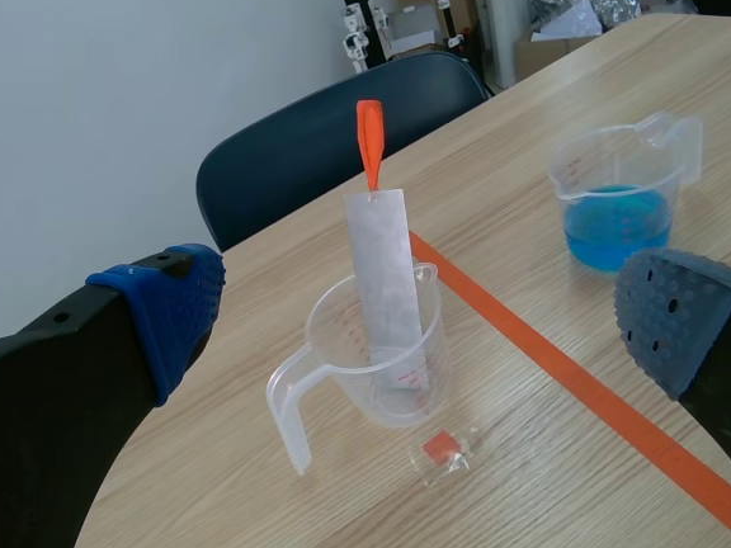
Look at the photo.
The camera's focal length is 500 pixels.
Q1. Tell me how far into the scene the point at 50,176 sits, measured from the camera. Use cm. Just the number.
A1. 97.8

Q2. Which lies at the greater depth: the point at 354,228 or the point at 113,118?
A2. point at 113,118

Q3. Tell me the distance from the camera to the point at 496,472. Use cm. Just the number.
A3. 30.9

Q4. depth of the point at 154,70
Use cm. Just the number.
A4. 116.5

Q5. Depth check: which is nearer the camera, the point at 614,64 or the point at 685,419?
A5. point at 685,419

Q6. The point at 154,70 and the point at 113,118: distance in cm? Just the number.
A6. 16.7

